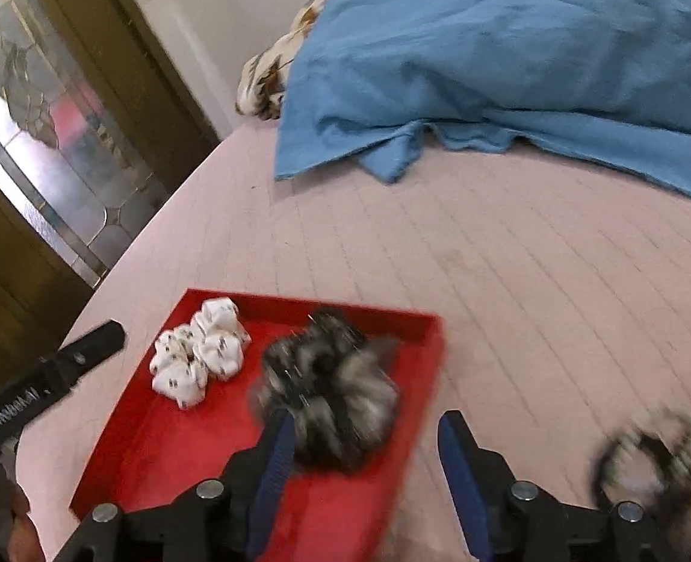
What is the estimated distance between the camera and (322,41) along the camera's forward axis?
0.469 m

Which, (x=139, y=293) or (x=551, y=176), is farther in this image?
(x=139, y=293)

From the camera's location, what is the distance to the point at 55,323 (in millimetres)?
719

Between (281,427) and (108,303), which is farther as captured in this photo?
(108,303)

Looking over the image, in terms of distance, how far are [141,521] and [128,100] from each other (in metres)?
1.083

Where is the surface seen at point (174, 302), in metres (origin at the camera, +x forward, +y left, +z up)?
(0.391, 0.195, -0.021)

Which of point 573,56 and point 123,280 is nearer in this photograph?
point 573,56

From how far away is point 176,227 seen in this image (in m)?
0.533

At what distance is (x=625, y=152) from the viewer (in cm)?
28.1

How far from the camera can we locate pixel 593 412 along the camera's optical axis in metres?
0.167

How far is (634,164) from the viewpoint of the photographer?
0.273 meters

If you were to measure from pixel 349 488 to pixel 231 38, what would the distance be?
1.096 m

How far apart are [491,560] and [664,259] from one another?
276 millimetres

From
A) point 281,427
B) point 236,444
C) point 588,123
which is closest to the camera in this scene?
point 281,427

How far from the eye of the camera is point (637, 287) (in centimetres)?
20.4

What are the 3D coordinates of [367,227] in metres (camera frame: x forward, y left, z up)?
(0.350, -0.021, 0.051)

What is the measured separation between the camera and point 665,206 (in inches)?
9.33

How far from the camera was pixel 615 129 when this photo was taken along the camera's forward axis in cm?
28.4

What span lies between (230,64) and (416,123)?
81.4cm

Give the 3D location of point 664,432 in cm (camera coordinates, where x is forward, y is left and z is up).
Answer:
(13.8, -18.2, -8.0)

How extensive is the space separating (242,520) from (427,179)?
0.361 metres

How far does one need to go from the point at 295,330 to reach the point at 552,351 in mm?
186

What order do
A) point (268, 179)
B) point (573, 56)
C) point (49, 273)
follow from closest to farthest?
point (573, 56) → point (268, 179) → point (49, 273)
